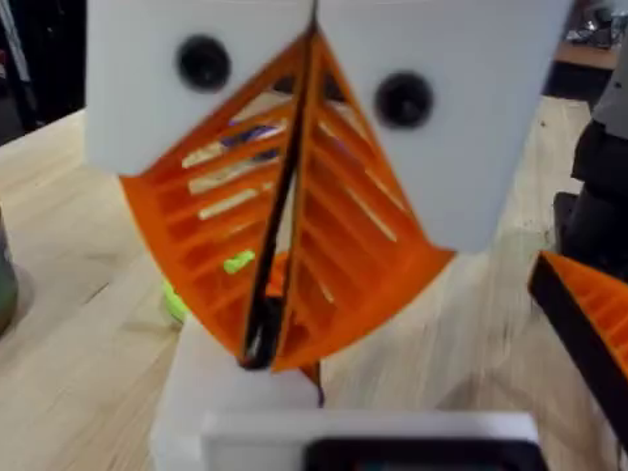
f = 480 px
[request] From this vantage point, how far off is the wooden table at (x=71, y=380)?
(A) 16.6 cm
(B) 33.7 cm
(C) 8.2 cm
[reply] B
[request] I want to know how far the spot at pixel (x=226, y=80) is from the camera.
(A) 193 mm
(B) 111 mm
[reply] B
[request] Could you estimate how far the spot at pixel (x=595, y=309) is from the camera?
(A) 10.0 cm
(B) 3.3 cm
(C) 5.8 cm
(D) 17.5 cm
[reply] D
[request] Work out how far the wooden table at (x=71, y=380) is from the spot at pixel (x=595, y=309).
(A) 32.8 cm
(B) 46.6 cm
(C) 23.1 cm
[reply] A
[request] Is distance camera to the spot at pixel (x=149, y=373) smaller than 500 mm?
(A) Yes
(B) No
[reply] A
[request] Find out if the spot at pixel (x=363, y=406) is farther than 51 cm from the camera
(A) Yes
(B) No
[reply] B
